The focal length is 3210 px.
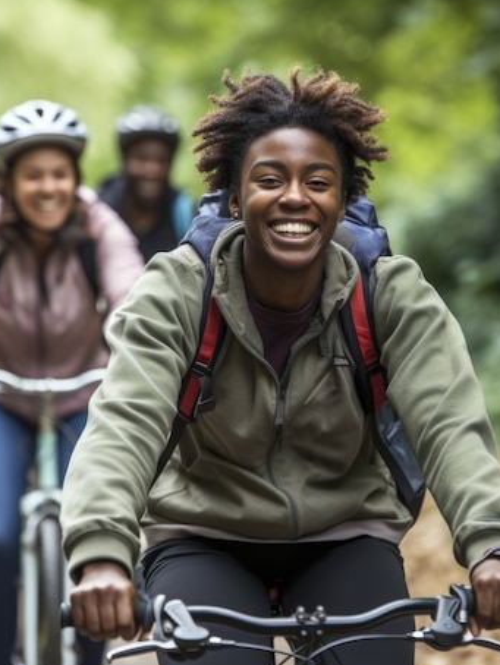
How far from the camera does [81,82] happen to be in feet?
150

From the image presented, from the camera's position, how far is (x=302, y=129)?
6.81m

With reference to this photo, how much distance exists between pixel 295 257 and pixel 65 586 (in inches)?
180

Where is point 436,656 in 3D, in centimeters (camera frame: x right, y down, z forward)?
(90, 158, 1562)

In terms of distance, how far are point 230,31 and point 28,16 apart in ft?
27.9

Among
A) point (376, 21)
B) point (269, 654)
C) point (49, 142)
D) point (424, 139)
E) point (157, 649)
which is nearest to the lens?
point (157, 649)

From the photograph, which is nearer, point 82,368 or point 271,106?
point 271,106

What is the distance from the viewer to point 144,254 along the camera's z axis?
15808 mm

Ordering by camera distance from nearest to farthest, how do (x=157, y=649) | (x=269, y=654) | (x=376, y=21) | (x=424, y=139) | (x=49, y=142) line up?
(x=157, y=649), (x=269, y=654), (x=49, y=142), (x=376, y=21), (x=424, y=139)

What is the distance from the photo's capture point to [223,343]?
265 inches

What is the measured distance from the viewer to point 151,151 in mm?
15924

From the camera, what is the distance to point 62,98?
45.0 m

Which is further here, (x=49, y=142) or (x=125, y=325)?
(x=49, y=142)

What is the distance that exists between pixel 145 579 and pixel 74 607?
1251mm

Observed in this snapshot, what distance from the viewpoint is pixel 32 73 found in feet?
140

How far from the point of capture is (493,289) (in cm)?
2674

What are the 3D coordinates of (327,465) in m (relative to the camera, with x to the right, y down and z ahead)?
(0.16, 0.28, 6.81)

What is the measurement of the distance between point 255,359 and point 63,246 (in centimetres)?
495

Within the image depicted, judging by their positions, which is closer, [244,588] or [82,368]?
[244,588]

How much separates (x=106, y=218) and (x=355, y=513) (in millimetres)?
4900

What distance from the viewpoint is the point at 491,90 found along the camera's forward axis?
28.6m

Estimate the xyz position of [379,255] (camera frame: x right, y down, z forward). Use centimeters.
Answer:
(28, -17, 707)

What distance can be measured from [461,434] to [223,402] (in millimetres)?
643
